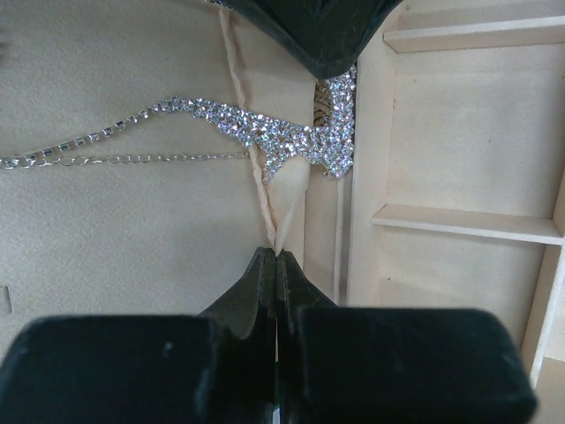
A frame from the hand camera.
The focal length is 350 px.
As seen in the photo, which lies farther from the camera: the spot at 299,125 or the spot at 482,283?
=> the spot at 482,283
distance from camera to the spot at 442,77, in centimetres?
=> Estimated at 16.9 cm.
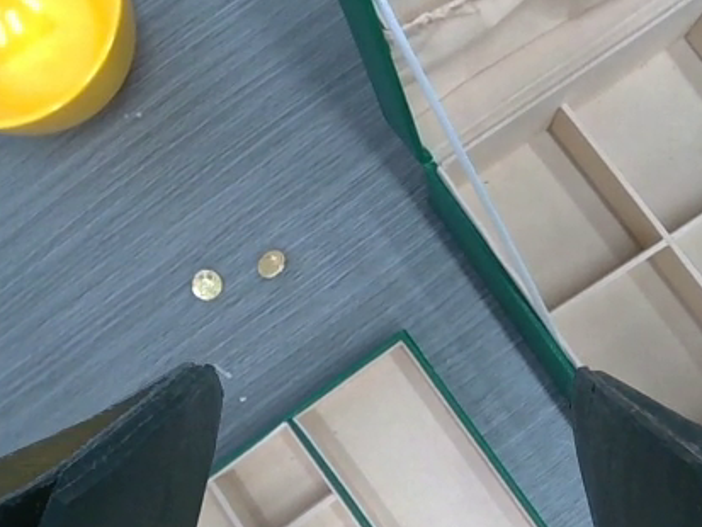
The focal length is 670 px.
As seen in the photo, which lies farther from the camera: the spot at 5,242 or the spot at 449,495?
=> the spot at 5,242
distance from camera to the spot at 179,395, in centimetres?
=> Estimated at 12.5 cm.
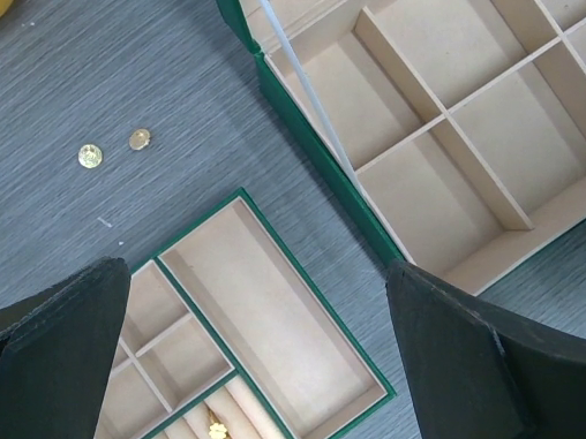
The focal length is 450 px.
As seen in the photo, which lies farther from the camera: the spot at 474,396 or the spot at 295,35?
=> the spot at 295,35
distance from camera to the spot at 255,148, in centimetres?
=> Estimated at 29.4 cm.
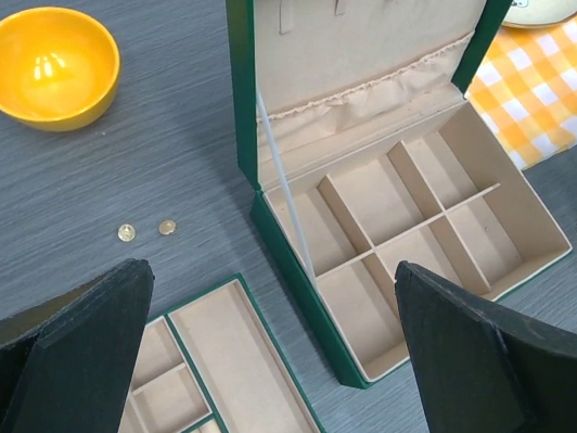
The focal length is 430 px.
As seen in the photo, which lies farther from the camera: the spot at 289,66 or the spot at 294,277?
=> the spot at 294,277
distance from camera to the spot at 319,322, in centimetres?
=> Estimated at 34.0 cm.
